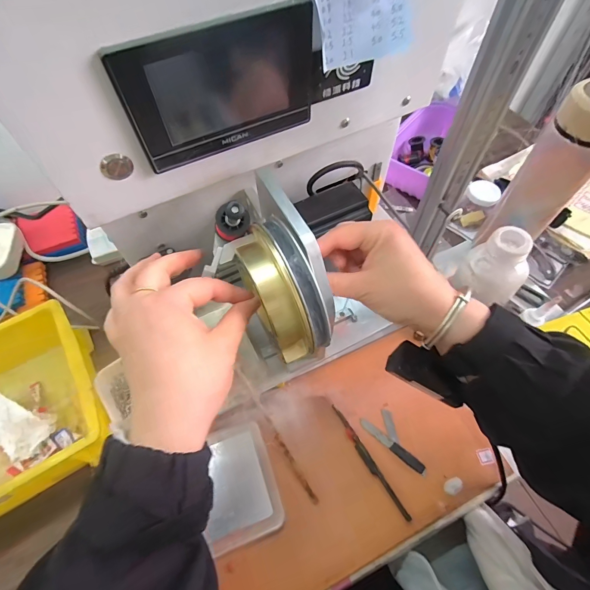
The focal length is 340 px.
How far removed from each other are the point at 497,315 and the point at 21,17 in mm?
337

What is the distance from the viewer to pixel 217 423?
0.387 meters

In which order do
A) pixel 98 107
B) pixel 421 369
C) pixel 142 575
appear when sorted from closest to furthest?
1. pixel 142 575
2. pixel 98 107
3. pixel 421 369

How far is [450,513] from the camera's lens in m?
0.342

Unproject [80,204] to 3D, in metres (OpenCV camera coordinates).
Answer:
(-0.164, -0.069, 0.262)

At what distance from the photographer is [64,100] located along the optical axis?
0.681 ft

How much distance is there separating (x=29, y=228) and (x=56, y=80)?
1.386 ft

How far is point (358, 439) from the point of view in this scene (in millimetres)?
367

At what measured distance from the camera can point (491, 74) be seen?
24.5cm

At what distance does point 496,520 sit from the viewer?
1.094 feet

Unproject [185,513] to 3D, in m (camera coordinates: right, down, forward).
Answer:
(-0.062, 0.124, 0.195)

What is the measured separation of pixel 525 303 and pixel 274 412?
0.353 meters

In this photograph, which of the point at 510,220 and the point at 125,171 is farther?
the point at 510,220

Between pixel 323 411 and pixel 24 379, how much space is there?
1.208ft

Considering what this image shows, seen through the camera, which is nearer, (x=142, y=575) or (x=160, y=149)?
(x=142, y=575)

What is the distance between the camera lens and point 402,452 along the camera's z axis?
0.366 metres

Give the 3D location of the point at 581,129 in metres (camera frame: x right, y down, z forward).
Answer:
(0.259, -0.150, 0.310)

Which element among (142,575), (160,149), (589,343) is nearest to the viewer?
(142,575)

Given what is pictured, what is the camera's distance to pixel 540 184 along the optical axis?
37.5 centimetres

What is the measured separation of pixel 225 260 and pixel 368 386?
0.233m

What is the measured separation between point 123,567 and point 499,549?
0.978 feet

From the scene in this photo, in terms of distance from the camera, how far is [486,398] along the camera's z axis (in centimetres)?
26.8

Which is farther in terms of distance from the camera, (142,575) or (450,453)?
(450,453)
